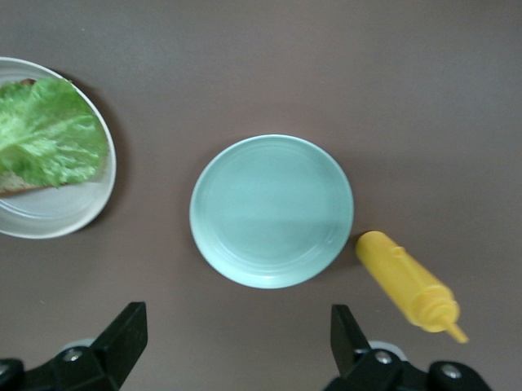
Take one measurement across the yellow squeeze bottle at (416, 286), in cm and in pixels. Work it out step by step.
Physical size ~ 4.9 cm
Edge pixels: (398, 306), (429, 272)
Size in the image = sqrt((429 - 398)**2 + (306 - 272)**2) = 46 px
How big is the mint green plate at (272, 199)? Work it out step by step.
Physical size ~ 19.7 cm
Edge pixels: (190, 211), (352, 211)
Size in the image = 352 - 190 = 162 px
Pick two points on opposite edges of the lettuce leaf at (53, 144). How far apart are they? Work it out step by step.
Physical size ~ 11.4 cm
Edge pixels: (53, 78), (53, 186)
Size in the image = 186 - 78 = 108 px
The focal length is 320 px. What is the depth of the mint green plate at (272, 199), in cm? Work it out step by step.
Depth = focal length * physical size / size in the image = 320 * 19.7 / 162 = 38.9 cm
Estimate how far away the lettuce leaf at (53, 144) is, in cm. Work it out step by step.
Depth = focal length * physical size / size in the image = 320 * 11.4 / 108 = 33.8 cm
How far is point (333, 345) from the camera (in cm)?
14.2
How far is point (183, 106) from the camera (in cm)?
36.7
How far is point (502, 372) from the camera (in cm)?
51.9
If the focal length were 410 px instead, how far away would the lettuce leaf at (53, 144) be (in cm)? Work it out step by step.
Depth = focal length * physical size / size in the image = 410 * 11.4 / 108 = 43.3 cm
